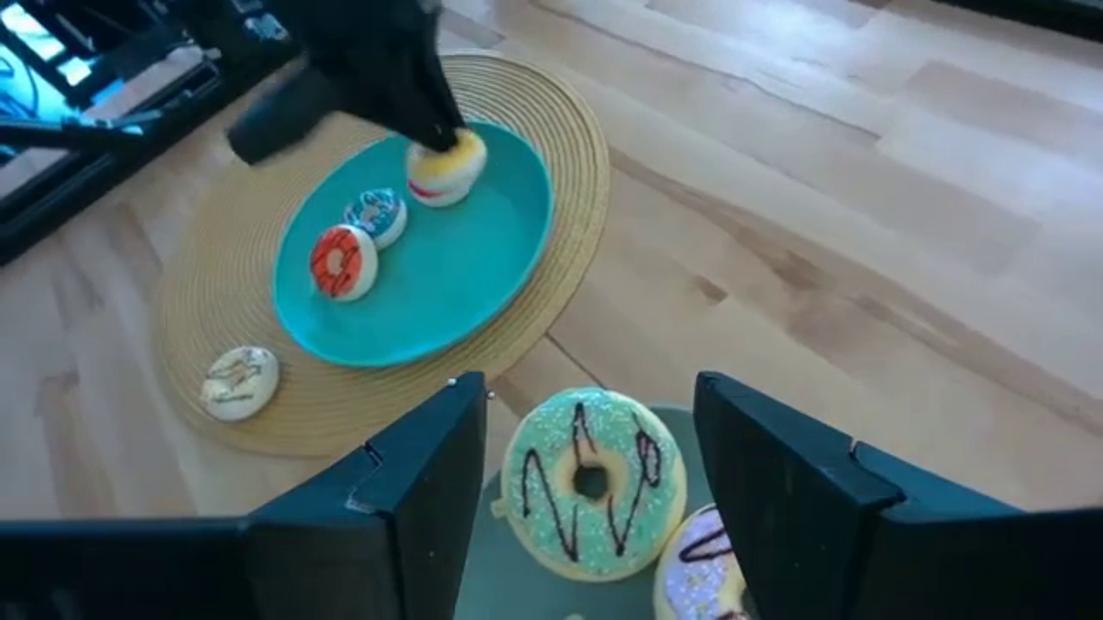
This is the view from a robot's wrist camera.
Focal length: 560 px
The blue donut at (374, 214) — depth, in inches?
15.4 inches

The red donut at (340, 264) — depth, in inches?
14.2 inches

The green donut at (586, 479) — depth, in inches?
10.1 inches

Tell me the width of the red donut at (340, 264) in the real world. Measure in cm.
4.3 centimetres

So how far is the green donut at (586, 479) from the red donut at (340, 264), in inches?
8.4 inches

